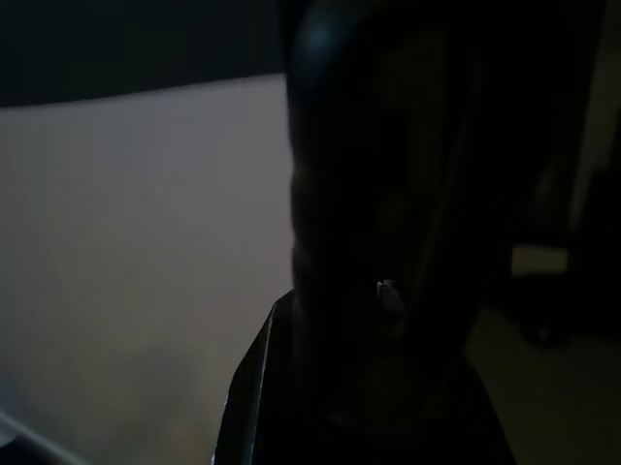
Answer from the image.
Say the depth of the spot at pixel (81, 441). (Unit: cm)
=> The spot at pixel (81, 441) sits about 87.3cm away.
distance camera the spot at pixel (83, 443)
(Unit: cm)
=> Roughly 87.1cm.
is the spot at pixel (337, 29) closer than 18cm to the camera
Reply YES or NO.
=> YES
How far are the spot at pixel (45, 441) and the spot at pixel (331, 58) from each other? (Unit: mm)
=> Best guess: 1164mm.
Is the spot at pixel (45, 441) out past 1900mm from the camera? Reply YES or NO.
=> NO
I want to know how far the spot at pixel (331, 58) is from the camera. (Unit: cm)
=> The depth is 10.8cm.
